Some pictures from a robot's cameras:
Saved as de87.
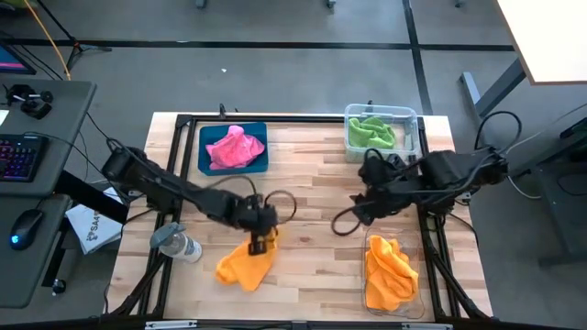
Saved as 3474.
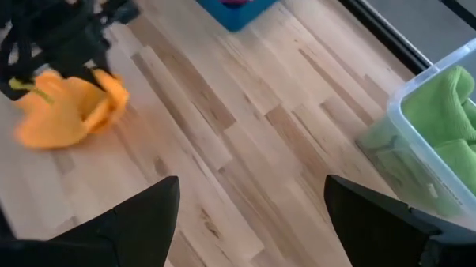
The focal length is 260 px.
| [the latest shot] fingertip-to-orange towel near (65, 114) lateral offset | 11.3in left |
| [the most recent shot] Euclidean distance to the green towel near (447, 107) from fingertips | 13.9in |
